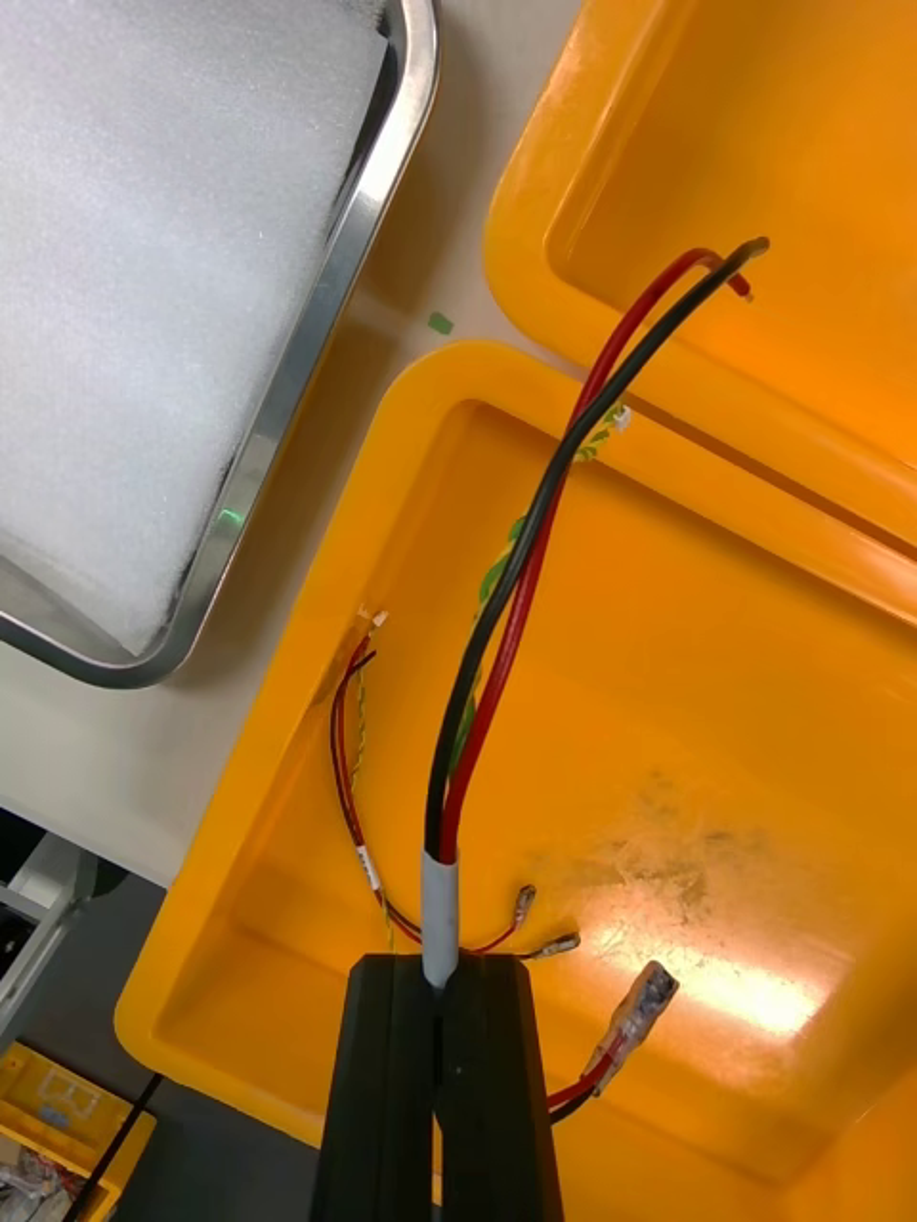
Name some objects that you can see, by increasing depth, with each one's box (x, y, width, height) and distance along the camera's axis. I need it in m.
1. yellow plastic tray: [485, 0, 432, 514]; 0.221 m
2. white foam sheet: [0, 0, 384, 653]; 0.237 m
3. metal tray: [0, 0, 439, 687]; 0.277 m
4. yellow plastic tray: [117, 344, 800, 878]; 0.289 m
5. yellow plastic bin: [0, 1043, 155, 179]; 1.543 m

